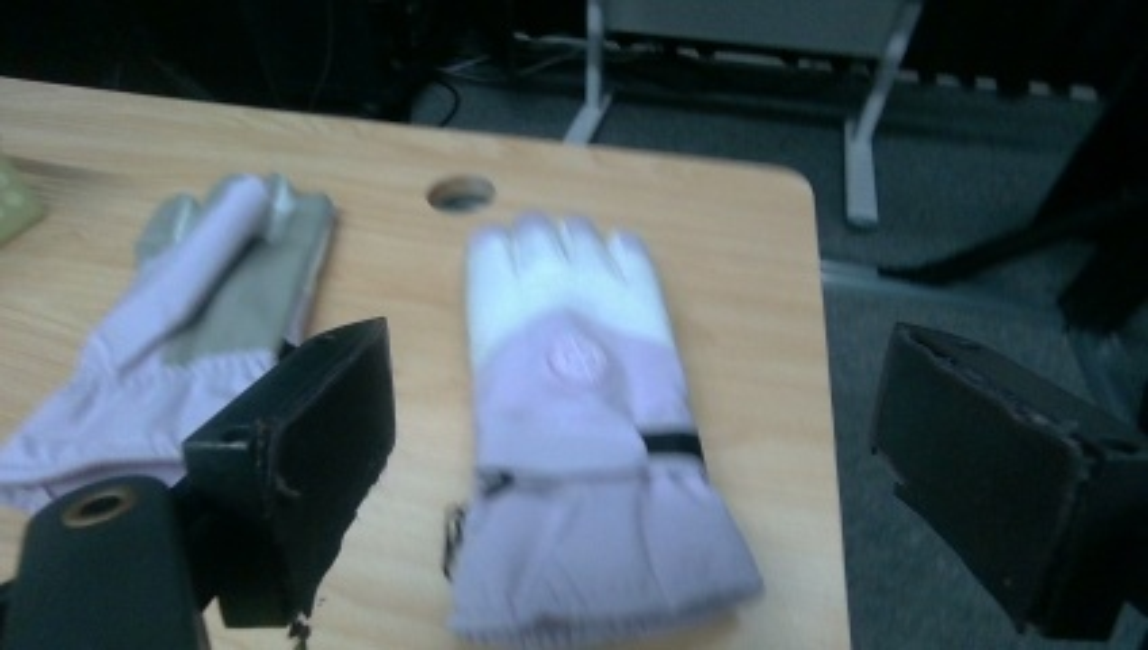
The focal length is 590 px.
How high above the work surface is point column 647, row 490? Roughly 0.032 meters
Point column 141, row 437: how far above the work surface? Roughly 0.032 meters
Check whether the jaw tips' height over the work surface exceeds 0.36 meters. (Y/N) N
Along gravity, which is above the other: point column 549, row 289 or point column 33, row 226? Point column 549, row 289
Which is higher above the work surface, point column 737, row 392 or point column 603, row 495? Point column 603, row 495
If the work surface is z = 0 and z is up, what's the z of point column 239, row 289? Roughly 0.024 meters
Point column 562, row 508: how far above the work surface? Roughly 0.033 meters
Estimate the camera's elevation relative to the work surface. Roughly 0.246 meters
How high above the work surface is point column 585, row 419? Roughly 0.037 meters
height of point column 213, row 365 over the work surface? Roughly 0.028 meters
